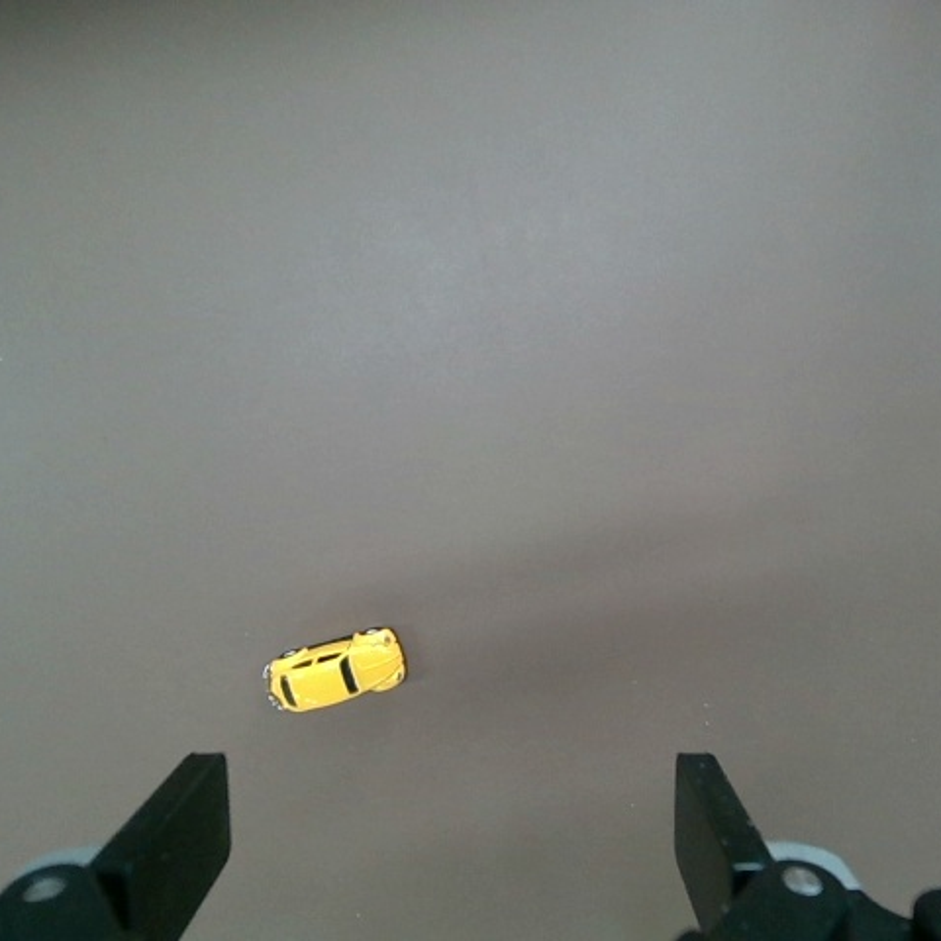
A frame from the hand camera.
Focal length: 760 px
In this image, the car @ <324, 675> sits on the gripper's left.
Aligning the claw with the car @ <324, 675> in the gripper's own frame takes 12.6 centimeters left and 12.4 centimeters down.
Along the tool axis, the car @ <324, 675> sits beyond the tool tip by 40.7 centimeters.
